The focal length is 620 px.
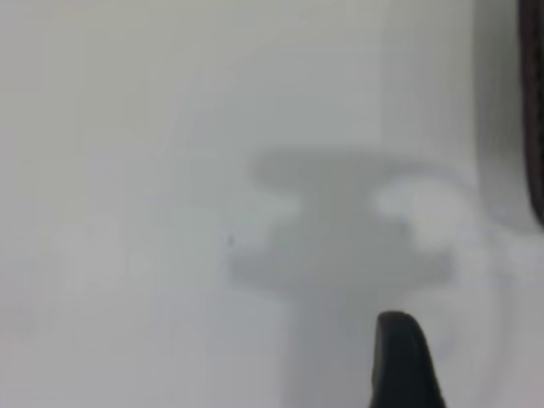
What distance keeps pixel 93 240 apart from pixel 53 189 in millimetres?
52

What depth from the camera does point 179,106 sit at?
491 millimetres

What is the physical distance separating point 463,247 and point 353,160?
104mm

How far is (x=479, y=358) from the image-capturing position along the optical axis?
45.8cm

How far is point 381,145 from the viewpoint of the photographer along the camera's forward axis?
46.8 cm

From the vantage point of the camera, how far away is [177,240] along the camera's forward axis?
1.616 ft

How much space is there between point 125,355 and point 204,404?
0.07 meters

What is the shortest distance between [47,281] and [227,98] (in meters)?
0.21

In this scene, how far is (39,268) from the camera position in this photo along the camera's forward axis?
51.0 cm

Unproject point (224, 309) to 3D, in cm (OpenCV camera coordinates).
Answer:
(-3.7, 8.2, 48.7)

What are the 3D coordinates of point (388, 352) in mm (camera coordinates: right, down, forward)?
(20, 26, 108)

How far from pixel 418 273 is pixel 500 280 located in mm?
58

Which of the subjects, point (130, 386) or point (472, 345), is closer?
point (472, 345)

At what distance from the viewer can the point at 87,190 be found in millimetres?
503

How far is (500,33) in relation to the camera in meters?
0.46

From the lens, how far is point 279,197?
48.0 centimetres

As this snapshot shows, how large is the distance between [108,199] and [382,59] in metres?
0.24

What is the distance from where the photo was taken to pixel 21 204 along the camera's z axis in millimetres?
512

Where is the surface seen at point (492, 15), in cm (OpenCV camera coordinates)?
(16.0, -13.6, 45.7)

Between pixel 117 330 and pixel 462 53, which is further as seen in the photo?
pixel 117 330
